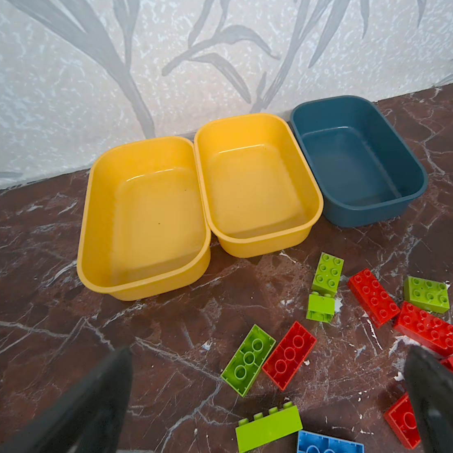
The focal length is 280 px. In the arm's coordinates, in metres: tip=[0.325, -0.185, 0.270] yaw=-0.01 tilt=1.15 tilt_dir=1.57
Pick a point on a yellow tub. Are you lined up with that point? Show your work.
Yellow tub: pixel (259, 188)
Spot straight below the gripper: (269, 420)
Error right in the picture ≈ -0.014 m
Error up in the picture ≈ 0.307 m
Picture right, in the arm's axes = (cos(yaw), sin(yaw)) = (cos(-0.01), sin(-0.01)) = (1.000, -0.010)
Picture up, in the arm's axes = (-sin(yaw), cos(yaw)) = (0.010, 1.000)
Move = error right · picture right + error up · picture up = -0.014 · (1.000, -0.010) + 0.307 · (0.010, 1.000) = (-0.011, 0.307) m
Goal = tip + move = (0.325, -0.185) + (-0.011, 0.307) = (0.314, 0.122) m
Distance to move = √((-0.011)² + 0.307²) = 0.307 m
Lined up (within 0.02 m)? 0.307 ≥ 0.02, so no
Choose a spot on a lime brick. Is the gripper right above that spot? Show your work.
Lime brick: pixel (426, 294)
Spot straight below the gripper: (269, 420)
Error right in the picture ≈ 0.204 m
Error up in the picture ≈ 0.123 m
Picture right, in the arm's axes = (cos(yaw), sin(yaw)) = (cos(-0.01), sin(-0.01)) = (1.000, -0.010)
Picture up, in the arm's axes = (-sin(yaw), cos(yaw)) = (0.010, 1.000)
Move = error right · picture right + error up · picture up = 0.204 · (1.000, -0.010) + 0.123 · (0.010, 1.000) = (0.205, 0.121) m
Goal = tip + move = (0.325, -0.185) + (0.205, 0.121) = (0.530, -0.064) m
Distance to move = √(0.205² + 0.121²) = 0.238 m
Lined up (within 0.02 m)? 0.238 ≥ 0.02, so no
